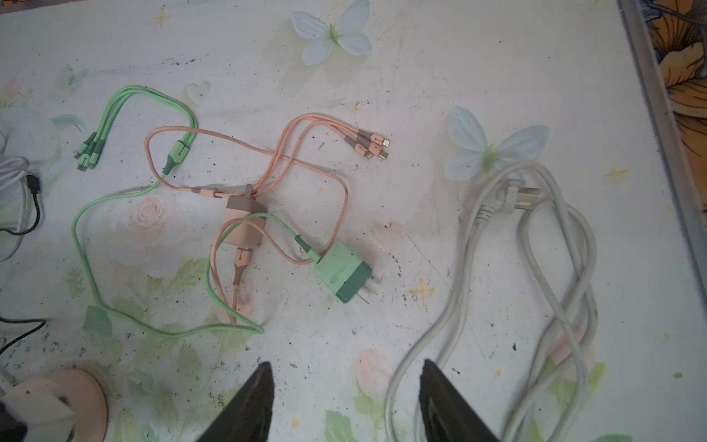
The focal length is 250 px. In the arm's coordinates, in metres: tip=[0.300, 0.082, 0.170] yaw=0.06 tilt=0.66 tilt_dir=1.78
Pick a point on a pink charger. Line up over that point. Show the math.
Pink charger: pixel (244, 226)
Spot straight below the gripper: (363, 318)
Gap right in the image: about -0.113 m
Gap up in the image: about 0.084 m
Image right, in the arm's axes = (cos(yaw), sin(yaw)) = (cos(0.06), sin(0.06)) = (0.998, 0.060)
Image up, in the arm's axes = (-sin(yaw), cos(yaw)) = (-0.060, 0.998)
Move = gap right * image right + gap up * image up = -0.113 * (0.998, 0.060) + 0.084 * (-0.060, 0.998) = (-0.118, 0.077) m
New position = tip + move = (0.300, 0.082) + (-0.118, 0.077) = (0.182, 0.159) m
Distance to move = sqrt((-0.118)^2 + 0.077^2) = 0.141 m
Lined up already (within 0.02 m)? 0.141 >= 0.02, so no
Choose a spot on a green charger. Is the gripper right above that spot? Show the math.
Green charger: pixel (344, 274)
Spot straight below the gripper: (363, 318)
Gap right in the image: about -0.017 m
Gap up in the image: about 0.040 m
Image right, in the arm's axes = (cos(yaw), sin(yaw)) = (cos(0.06), sin(0.06)) = (0.998, 0.060)
Image up, in the arm's axes = (-sin(yaw), cos(yaw)) = (-0.060, 0.998)
Move = gap right * image right + gap up * image up = -0.017 * (0.998, 0.060) + 0.040 * (-0.060, 0.998) = (-0.019, 0.039) m
New position = tip + move = (0.300, 0.082) + (-0.019, 0.039) = (0.281, 0.121) m
Distance to move = sqrt((-0.019)^2 + 0.039^2) = 0.043 m
Lined up (within 0.02 m)? 0.043 >= 0.02, so no
